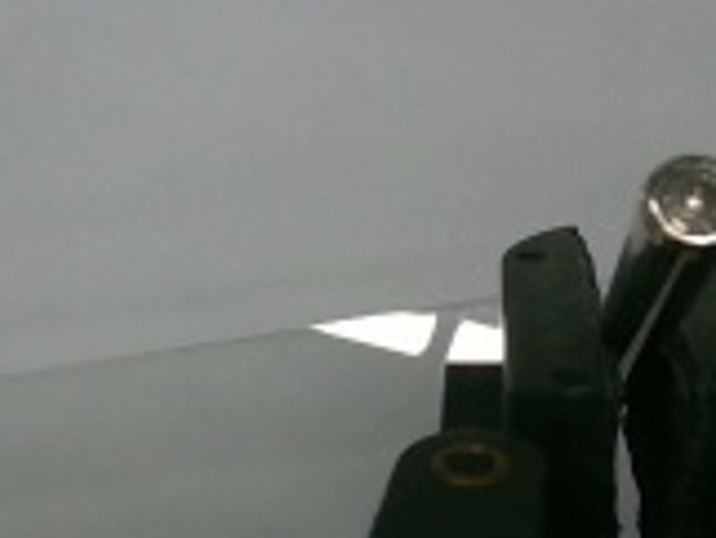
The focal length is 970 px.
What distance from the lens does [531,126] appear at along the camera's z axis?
0.151 m

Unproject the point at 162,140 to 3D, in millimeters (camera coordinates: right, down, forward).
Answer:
(-30, -20, 158)

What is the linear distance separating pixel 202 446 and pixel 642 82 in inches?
3.43

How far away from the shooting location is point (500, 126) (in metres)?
0.152

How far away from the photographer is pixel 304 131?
0.156 m

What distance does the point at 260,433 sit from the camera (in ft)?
0.456

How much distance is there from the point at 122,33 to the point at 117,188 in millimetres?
29

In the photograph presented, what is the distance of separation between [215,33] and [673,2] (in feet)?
0.251

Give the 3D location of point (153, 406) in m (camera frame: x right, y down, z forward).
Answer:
(-0.028, 0.019, 0.142)

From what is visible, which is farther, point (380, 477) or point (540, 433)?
point (380, 477)

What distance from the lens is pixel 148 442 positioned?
0.141m

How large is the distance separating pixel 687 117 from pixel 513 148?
28 millimetres

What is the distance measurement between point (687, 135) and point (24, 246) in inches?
4.04

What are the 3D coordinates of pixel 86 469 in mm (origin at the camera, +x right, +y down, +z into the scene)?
(-36, 27, 140)

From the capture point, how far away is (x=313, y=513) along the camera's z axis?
0.134 metres

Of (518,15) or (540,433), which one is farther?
(518,15)

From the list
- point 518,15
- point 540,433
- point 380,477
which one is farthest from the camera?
point 518,15

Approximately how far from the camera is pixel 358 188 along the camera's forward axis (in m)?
0.151

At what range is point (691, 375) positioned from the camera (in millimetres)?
77

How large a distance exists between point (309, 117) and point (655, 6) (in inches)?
2.39

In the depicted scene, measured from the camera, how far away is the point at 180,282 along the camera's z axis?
0.488ft

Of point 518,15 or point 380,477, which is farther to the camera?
point 518,15

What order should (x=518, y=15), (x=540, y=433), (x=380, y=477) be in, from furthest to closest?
(x=518, y=15) → (x=380, y=477) → (x=540, y=433)
